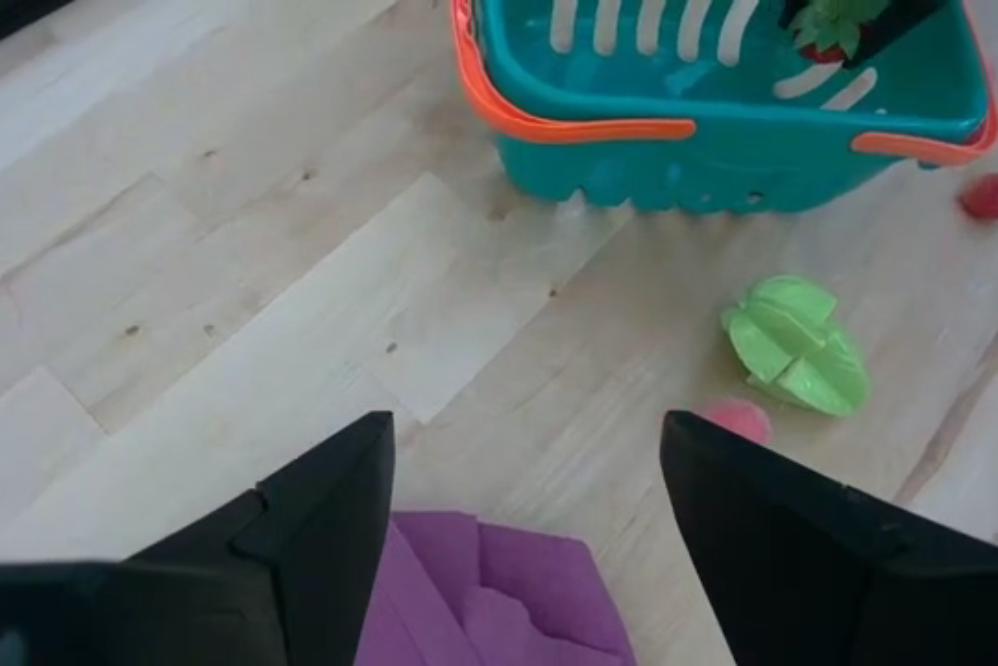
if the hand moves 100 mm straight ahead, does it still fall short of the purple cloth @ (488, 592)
No

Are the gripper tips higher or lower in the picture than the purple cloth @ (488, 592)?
Higher

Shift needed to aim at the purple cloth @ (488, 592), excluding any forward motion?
Left by 7 mm, down by 89 mm

